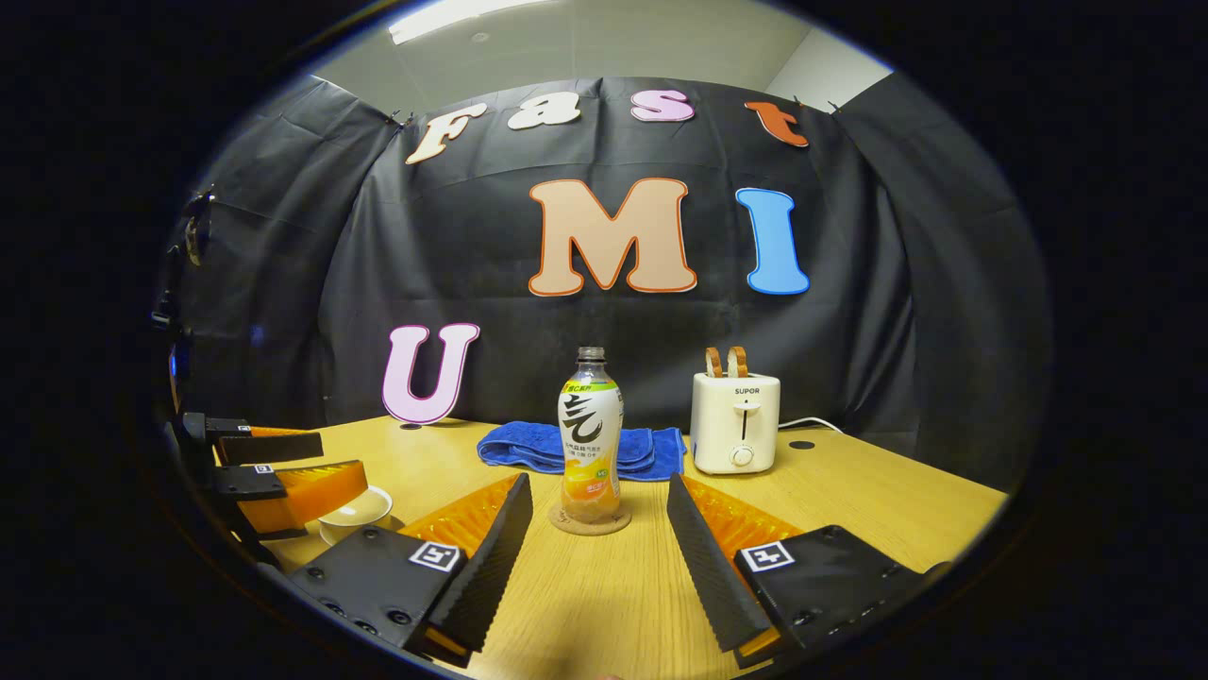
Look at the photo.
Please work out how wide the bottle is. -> 0.057 metres
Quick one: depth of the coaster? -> 0.282 metres
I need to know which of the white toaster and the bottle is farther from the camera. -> the white toaster
